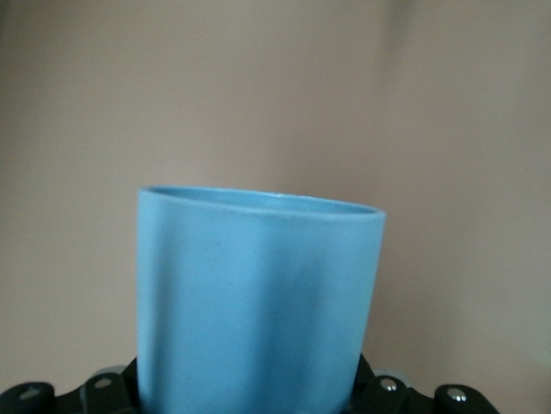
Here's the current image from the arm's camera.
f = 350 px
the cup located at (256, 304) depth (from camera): 12.4 centimetres
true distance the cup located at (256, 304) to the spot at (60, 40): 50.9 centimetres
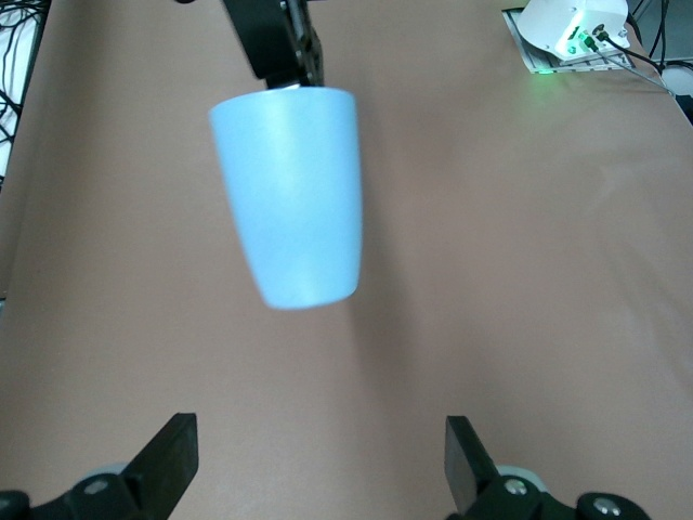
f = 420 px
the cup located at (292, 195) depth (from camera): 28.0 centimetres
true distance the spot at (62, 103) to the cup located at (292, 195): 68.6 centimetres
